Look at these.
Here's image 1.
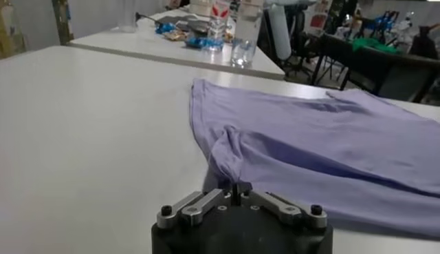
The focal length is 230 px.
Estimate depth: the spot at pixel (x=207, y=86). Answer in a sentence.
The distance between the lens and the spot at pixel (x=207, y=86) is 44.0 cm.

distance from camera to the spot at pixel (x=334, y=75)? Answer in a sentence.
The distance from the camera to the spot at pixel (x=334, y=75) is 406.2 cm.

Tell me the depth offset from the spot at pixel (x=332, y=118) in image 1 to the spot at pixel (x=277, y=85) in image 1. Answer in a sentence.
The depth gap between the spot at pixel (x=332, y=118) in image 1 and the farther spot at pixel (x=277, y=85) in image 1 is 12.4 cm.

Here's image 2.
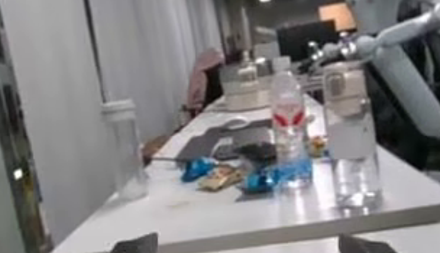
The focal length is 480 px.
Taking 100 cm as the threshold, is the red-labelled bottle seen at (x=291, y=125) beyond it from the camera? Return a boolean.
False

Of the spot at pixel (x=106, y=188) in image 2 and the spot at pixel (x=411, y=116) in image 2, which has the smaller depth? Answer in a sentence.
Checking the spot at pixel (x=106, y=188) in image 2 against the spot at pixel (x=411, y=116) in image 2, the one with less depth is the spot at pixel (x=411, y=116) in image 2.

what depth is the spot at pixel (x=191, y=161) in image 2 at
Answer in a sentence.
Relative to the camera, the spot at pixel (x=191, y=161) in image 2 sits at a depth of 107.2 cm.

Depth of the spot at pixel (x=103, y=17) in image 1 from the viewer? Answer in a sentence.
Looking through the camera, the spot at pixel (x=103, y=17) in image 1 is about 223.7 cm away.

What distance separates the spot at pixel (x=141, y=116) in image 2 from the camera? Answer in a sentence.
The spot at pixel (x=141, y=116) in image 2 is at a depth of 393.0 cm.

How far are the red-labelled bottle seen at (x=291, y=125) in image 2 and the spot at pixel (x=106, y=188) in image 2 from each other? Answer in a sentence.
Measured point to point, the red-labelled bottle seen at (x=291, y=125) in image 2 and the spot at pixel (x=106, y=188) in image 2 are 232.0 cm apart.

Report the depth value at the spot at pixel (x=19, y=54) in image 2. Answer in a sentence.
The image puts the spot at pixel (x=19, y=54) in image 2 at a depth of 218.0 cm.

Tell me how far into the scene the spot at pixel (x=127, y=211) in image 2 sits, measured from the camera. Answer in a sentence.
Seen from the camera, the spot at pixel (x=127, y=211) in image 2 lies at a depth of 87.6 cm.

